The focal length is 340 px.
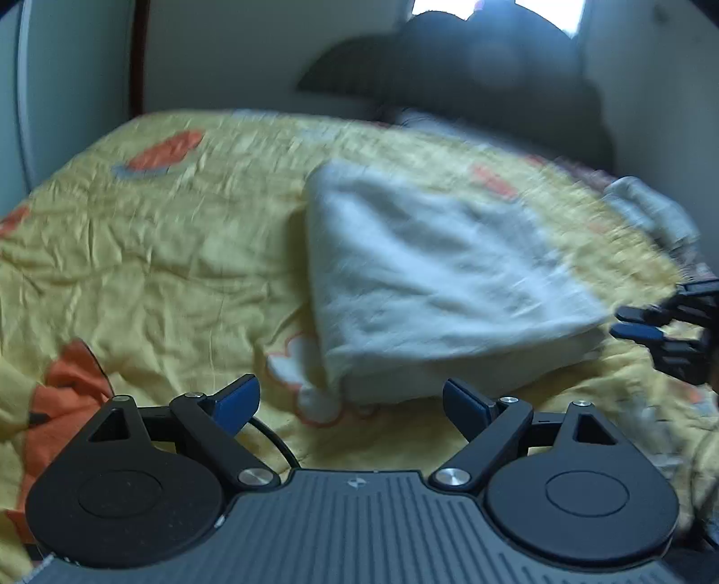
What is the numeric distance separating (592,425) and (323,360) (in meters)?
0.140

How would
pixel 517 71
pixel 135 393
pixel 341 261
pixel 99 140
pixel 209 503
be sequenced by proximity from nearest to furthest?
1. pixel 209 503
2. pixel 135 393
3. pixel 341 261
4. pixel 99 140
5. pixel 517 71

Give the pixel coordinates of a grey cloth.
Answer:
(647, 211)

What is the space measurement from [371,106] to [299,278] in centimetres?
139.4

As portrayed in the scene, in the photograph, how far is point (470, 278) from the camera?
0.260 metres

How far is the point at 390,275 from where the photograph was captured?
23.1cm

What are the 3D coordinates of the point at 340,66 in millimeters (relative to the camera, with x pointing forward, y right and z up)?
(1200, -63, 1024)

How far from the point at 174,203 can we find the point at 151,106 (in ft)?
4.548

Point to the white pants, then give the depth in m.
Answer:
(432, 274), 0.255 m

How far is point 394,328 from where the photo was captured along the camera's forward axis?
0.194 meters

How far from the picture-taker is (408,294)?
223 mm

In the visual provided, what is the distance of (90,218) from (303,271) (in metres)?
0.243

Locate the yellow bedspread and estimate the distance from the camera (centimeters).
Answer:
(157, 243), 25.2 centimeters

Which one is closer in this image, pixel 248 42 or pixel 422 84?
pixel 248 42

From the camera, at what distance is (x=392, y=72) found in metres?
1.243

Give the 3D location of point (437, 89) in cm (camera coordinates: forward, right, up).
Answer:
(131.1, 38.9, 99.4)

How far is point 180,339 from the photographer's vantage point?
0.621 feet

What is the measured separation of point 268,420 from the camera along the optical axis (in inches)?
6.50

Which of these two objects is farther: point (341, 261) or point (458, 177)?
point (458, 177)

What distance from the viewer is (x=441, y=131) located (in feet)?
3.438
